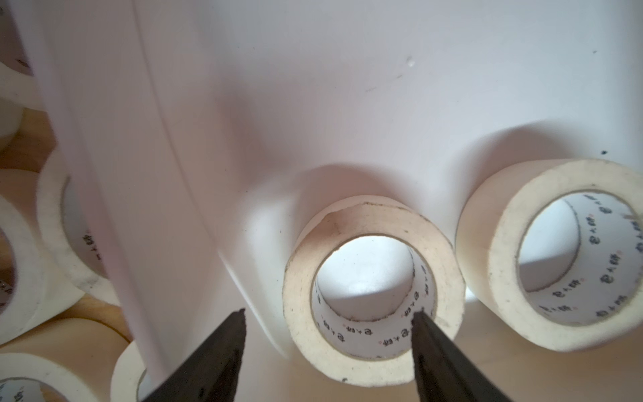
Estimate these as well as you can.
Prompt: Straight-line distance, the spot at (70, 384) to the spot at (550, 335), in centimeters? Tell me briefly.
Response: Looks like 31.6 cm.

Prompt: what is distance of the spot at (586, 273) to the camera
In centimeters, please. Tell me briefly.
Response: The spot at (586, 273) sits about 16.3 cm away.

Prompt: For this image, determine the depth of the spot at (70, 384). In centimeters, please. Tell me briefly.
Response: 15.2 cm from the camera.

